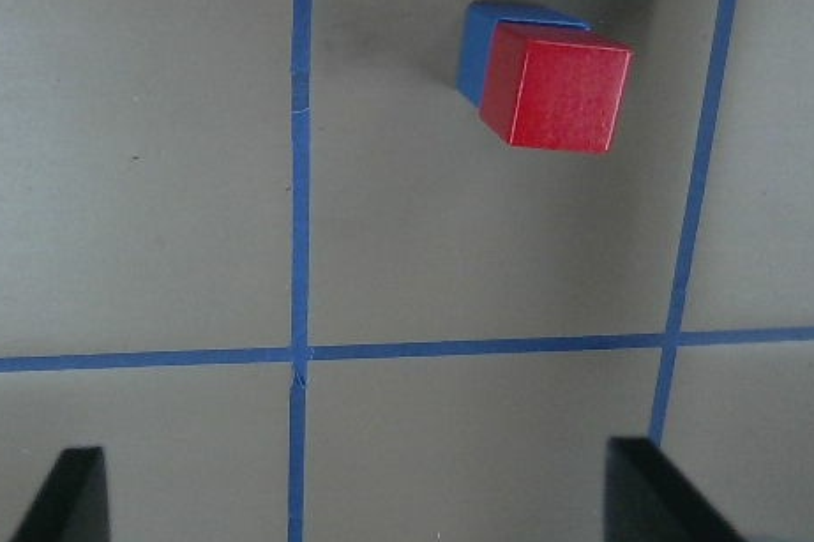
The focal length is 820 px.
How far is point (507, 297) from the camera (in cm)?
50.6
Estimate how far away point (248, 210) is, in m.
0.476
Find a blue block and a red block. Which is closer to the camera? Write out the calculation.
Blue block: pixel (484, 15), depth ≈ 42.1 cm
Red block: pixel (555, 80), depth ≈ 35.3 cm
Depths: 35.3 < 42.1
Closer to the camera: red block
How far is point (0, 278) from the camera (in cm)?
47.7
